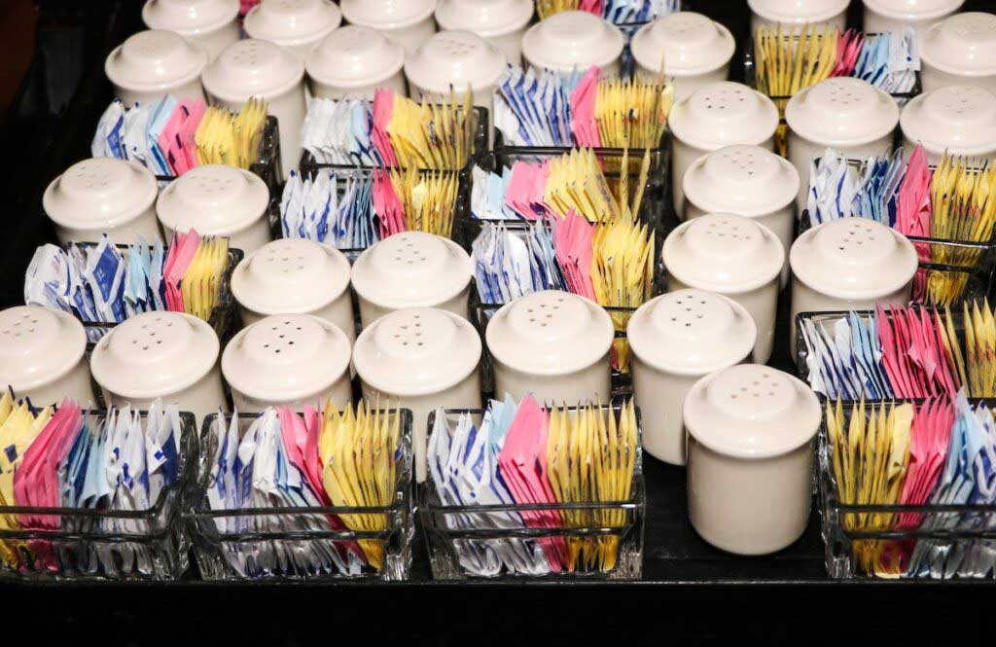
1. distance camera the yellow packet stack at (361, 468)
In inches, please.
34.0 in
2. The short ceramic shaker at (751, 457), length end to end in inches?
3.2 in
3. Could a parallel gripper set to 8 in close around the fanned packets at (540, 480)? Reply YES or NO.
YES
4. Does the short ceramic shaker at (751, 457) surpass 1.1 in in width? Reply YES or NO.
YES
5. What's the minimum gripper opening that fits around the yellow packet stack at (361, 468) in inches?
1.2 in
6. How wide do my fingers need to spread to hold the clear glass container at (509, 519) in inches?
3.7 in
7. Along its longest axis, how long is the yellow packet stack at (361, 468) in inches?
2.7 in
